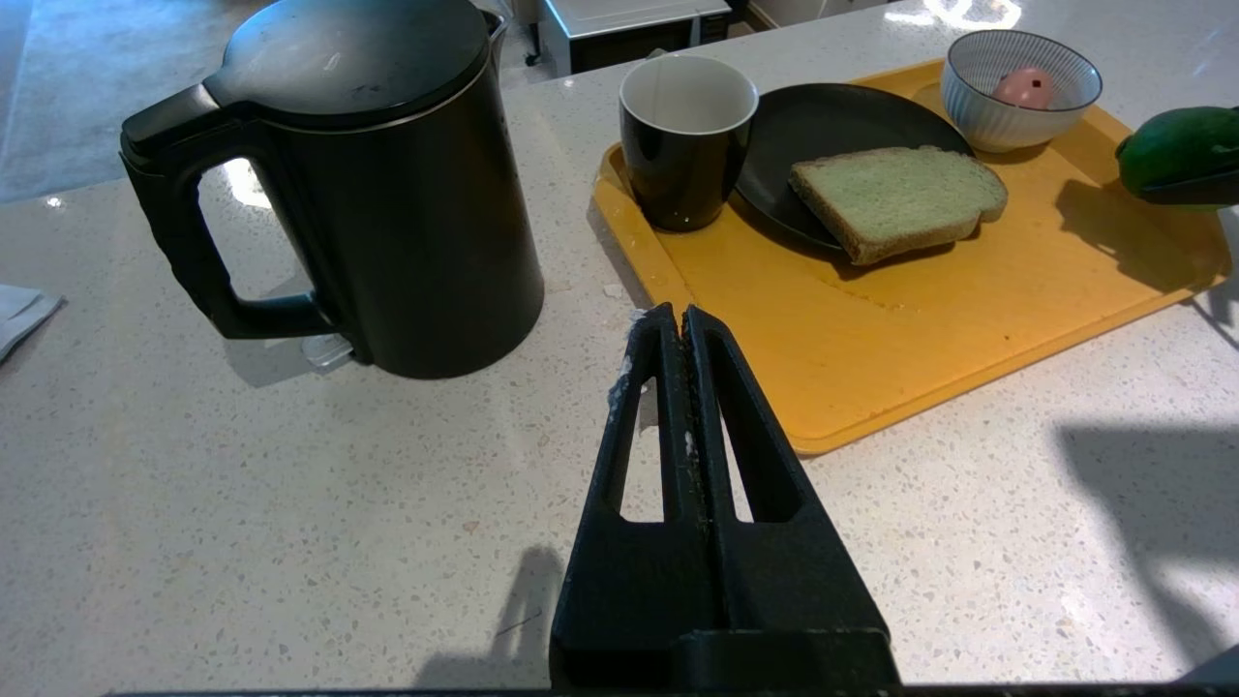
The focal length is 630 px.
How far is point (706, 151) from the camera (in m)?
0.40
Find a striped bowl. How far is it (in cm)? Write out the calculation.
Location: (1001, 126)
Opposite edges: (942, 90), (1101, 90)
Size in pixels = 1101 − 942 = 159 px
Real size ≈ 11.8 cm
Depth = focal length × real size ÷ size in pixels = 630 × 11.8 ÷ 159 = 46.8 cm
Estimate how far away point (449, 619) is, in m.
0.32
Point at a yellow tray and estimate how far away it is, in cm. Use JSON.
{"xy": [928, 339], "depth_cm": 42.2}
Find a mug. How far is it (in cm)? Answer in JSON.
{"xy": [686, 136], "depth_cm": 38.6}
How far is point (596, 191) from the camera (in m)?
0.46
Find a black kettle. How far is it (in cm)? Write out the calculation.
Location: (388, 195)
Opposite edges: (148, 222), (515, 165)
Size in pixels = √((515 − 148)² + (222 − 165)²) = 371 px
Real size ≈ 16.8 cm
Depth = focal length × real size ÷ size in pixels = 630 × 16.8 ÷ 371 = 28.5 cm
